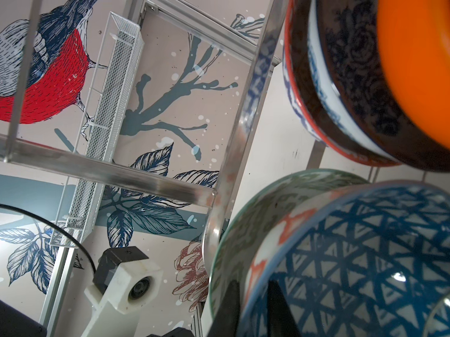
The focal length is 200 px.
Operator: What vertical jog, in the tool frame, puts the fingertips in line with the orange bowl at pixel <438, 91>? (in cm)
Robot: Up: 8.2 cm
Operator: Robot, is the green-patterned bowl at pixel <265, 204> under 2 cm from your finger tips? Yes or no?
Robot: No
Operator: What side-to-side motion aligns the claw with the orange bowl at pixel <438, 91>? (in cm)
Robot: Right: 5.1 cm
